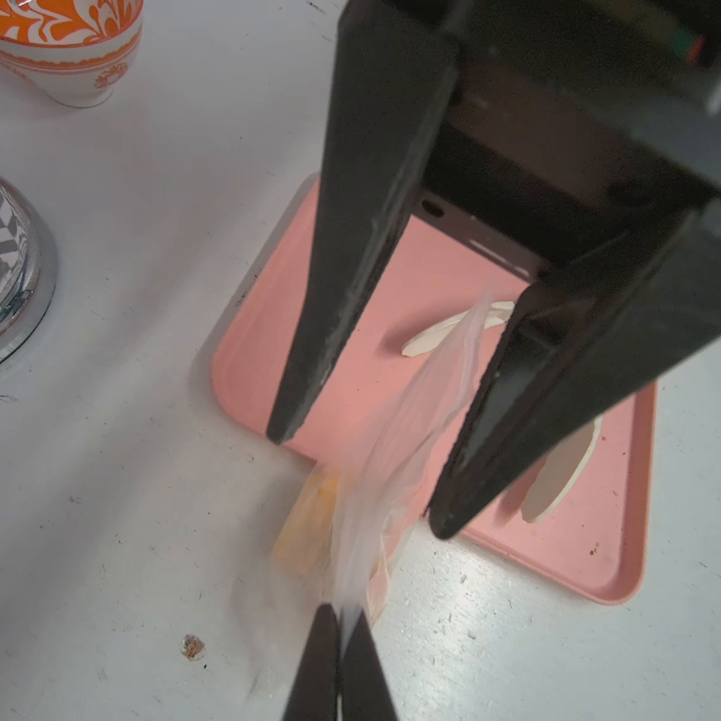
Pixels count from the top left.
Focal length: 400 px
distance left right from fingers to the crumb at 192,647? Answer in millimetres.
It's 65mm left.

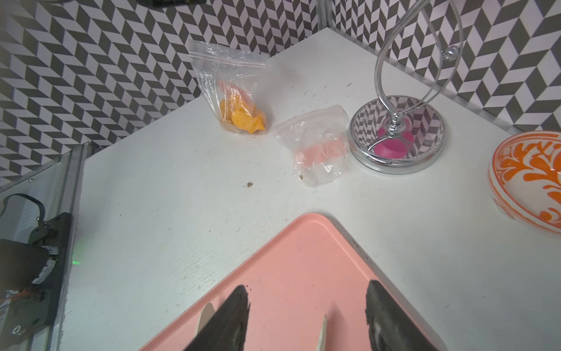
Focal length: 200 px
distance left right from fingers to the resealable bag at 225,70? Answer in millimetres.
It's 136mm left.

